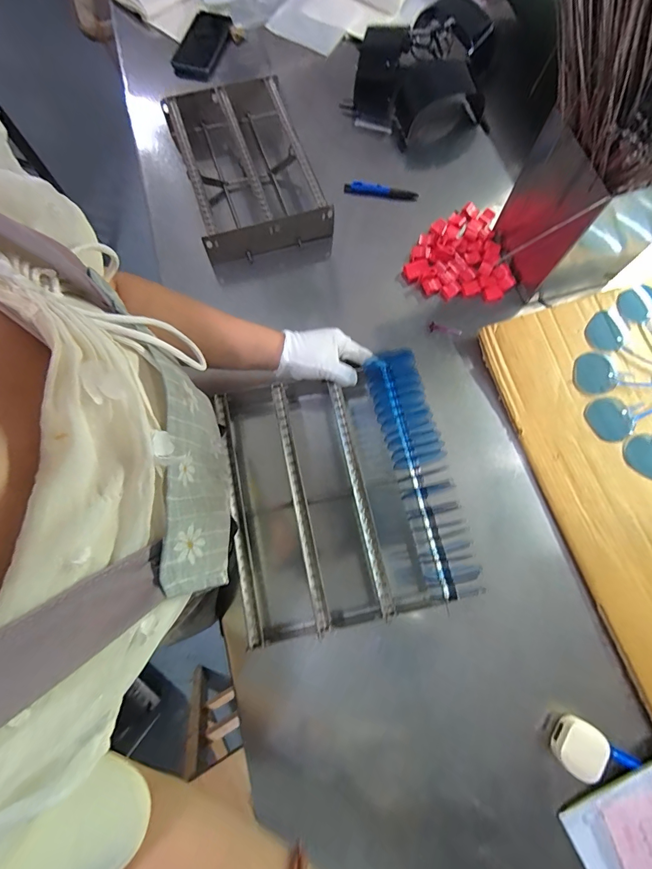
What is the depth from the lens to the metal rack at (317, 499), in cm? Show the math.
Opposite edges: (299, 382), (350, 626)
Actual size parallel to the image plane ≈ 31.8 cm
Apparent size = √((350 - 299)² + (626 - 382)²) = 249 px
Focal length ≈ 380 px
Depth = focal length · actual size / apparent size = 380 · 31.8 / 249 = 48.5 cm
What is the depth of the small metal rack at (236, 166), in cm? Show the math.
Opposite edges: (227, 84), (279, 257)
Actual size parallel to the image plane ≈ 30.7 cm
Apparent size = √((279 - 227)² + (257 - 84)²) = 181 px
Depth = focal length · actual size / apparent size = 380 · 30.7 / 181 = 64.5 cm
